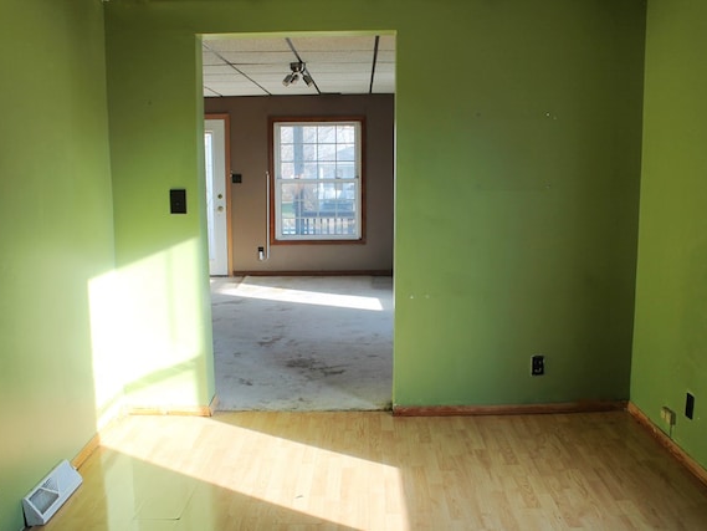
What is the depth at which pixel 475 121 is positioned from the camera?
3.31 metres

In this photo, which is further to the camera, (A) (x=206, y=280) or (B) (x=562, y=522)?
(A) (x=206, y=280)

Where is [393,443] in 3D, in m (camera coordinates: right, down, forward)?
(0.19, 0.87, 3.13)

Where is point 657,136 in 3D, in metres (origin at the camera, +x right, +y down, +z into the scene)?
(1.49, -0.63, 3.14)

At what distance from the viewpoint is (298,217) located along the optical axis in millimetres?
8068

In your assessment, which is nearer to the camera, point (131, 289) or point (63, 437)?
point (63, 437)

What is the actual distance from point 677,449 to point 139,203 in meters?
2.87

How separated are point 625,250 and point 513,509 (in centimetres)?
158

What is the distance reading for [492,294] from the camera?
341 cm

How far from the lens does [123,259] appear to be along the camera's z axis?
3.40 metres

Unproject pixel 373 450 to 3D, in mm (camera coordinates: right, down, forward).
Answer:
(94, 880, 3053)

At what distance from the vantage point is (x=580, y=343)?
11.3 ft

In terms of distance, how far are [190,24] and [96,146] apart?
2.55 feet

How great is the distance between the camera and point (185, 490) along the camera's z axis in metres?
2.68

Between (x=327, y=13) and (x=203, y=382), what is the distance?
203 cm

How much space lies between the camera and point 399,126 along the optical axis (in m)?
3.29

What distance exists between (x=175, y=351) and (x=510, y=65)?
230cm

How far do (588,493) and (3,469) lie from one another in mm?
2221

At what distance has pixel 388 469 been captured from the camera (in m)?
2.86

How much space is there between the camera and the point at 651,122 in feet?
10.5
